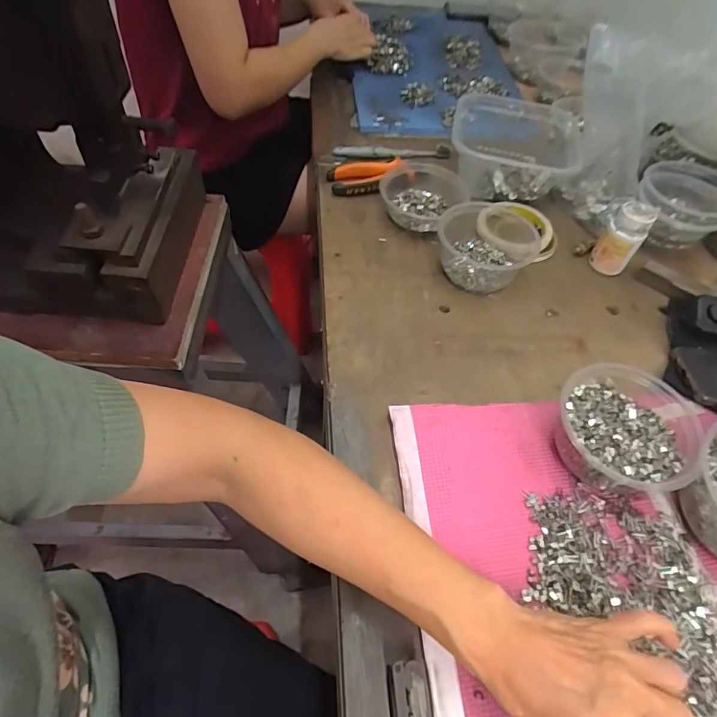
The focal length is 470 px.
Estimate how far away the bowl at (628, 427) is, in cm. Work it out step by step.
Opposite edges: (554, 435), (704, 435)
Actual size ≈ 13.5 cm
Size in the image = 704 - 554 = 150 px
Distance = focal length · actual size / size in the image = 470 · 13.5 / 150 = 42.3 cm
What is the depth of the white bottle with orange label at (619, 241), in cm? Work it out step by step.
Opposite edges: (641, 201), (601, 274)
Actual size ≈ 10.3 cm
Size in the image = √((641 - 601)² + (274 - 201)²) = 83 px
Distance = focal length · actual size / size in the image = 470 · 10.3 / 83 = 58.3 cm
